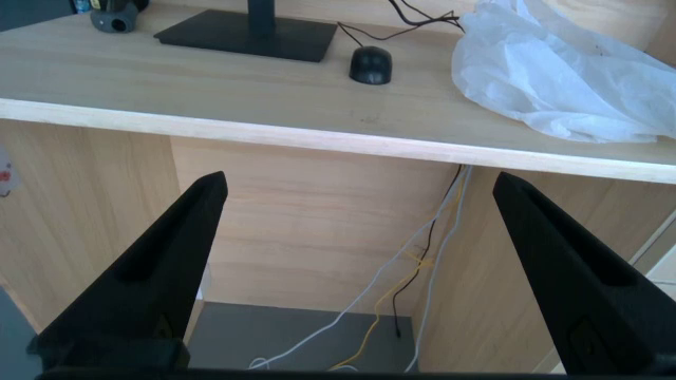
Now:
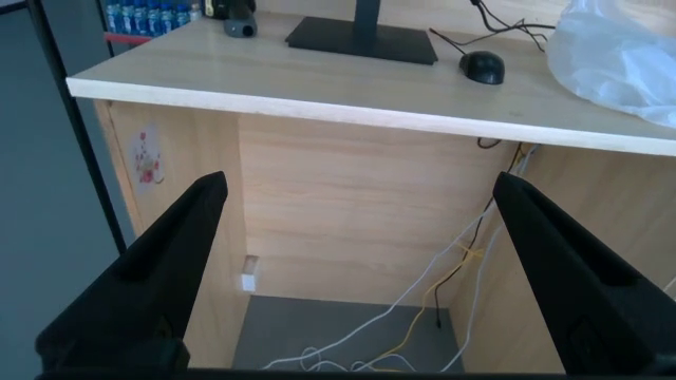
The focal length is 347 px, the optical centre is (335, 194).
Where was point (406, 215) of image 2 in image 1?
[354, 221]
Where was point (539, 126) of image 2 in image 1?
[390, 135]
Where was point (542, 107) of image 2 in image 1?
[415, 111]
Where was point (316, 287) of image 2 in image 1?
[270, 294]
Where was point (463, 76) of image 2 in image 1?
[346, 76]
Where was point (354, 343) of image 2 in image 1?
[306, 353]
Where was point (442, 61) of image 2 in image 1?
[334, 59]
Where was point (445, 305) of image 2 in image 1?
[406, 314]
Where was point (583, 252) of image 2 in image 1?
on the gripper
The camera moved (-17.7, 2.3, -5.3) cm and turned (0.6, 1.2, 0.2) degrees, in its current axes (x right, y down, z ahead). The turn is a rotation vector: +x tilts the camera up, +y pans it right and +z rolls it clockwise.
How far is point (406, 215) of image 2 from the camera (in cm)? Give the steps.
Match in image 1: (354, 221)
Lens distortion: small
Corrected for the turn = (354, 221) rotated by (-0.6, -1.2, -0.2) degrees = (347, 225)
Parallax in x = 347 - 406 = -59 px
Pixels from centre = 347 - 335 = 12 px
Depth = (focal length * move right - pixels from centre * move ahead) / parallax = (347 * (-17.7) - 12 * (-5.3)) / (-59) = (-6141.9 - (-63.6)) / (-59) = -6078.3 / (-59) = 103.0 cm
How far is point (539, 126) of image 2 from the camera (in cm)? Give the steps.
Match in image 1: (390, 135)
Lens distortion: small
Corrected for the turn = (390, 135) rotated by (-0.6, -1.2, -0.2) degrees = (382, 139)
Parallax in x = 382 - 539 = -157 px
Pixels from centre = 382 - 335 = 47 px
Depth = (focal length * move right - pixels from centre * move ahead) / parallax = (347 * (-17.7) - 47 * (-5.3)) / (-157) = (-6141.9 - (-249.1)) / (-157) = -5892.8 / (-157) = 37.5 cm
